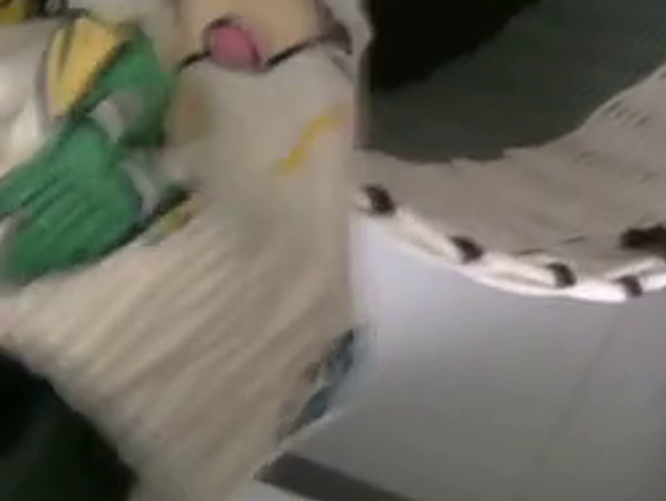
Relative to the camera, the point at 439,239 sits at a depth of 23.9cm.
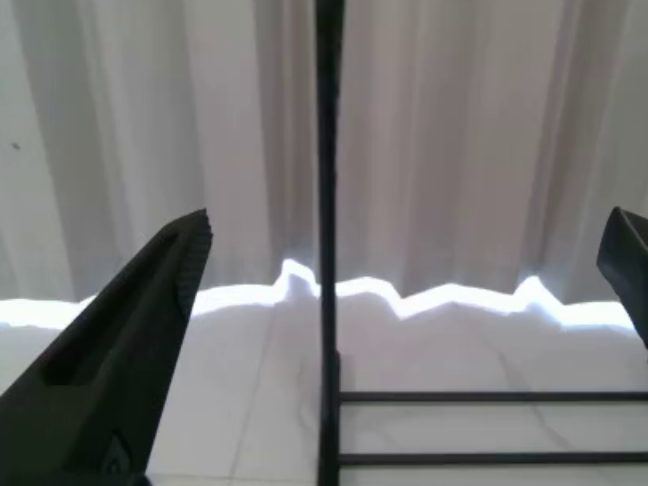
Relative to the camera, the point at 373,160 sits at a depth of 103.8cm.
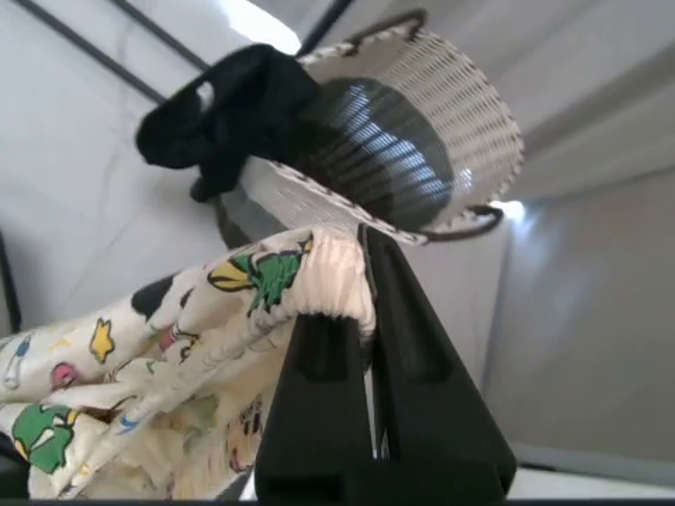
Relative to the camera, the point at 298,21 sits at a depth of 107.6cm.
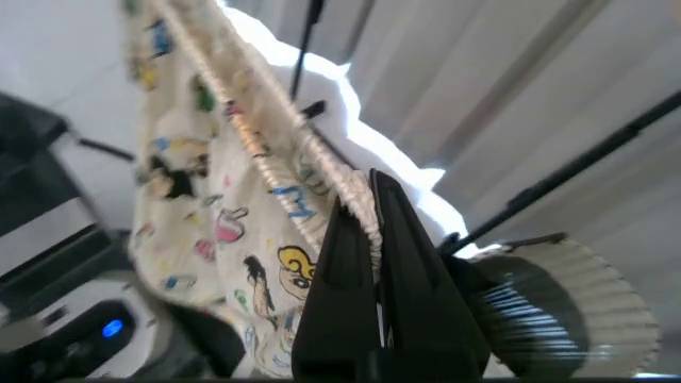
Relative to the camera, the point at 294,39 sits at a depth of 147.1cm.
